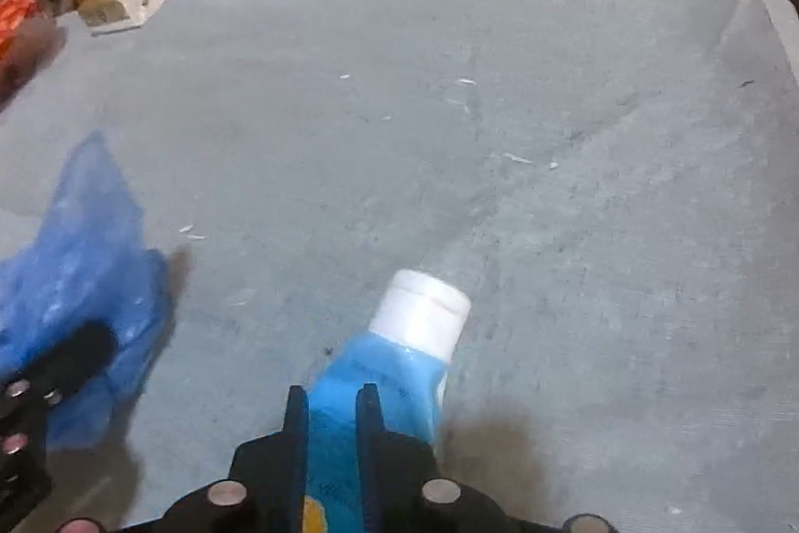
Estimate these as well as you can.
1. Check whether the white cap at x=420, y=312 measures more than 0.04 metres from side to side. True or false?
false
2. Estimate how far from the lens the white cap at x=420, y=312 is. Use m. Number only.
0.141
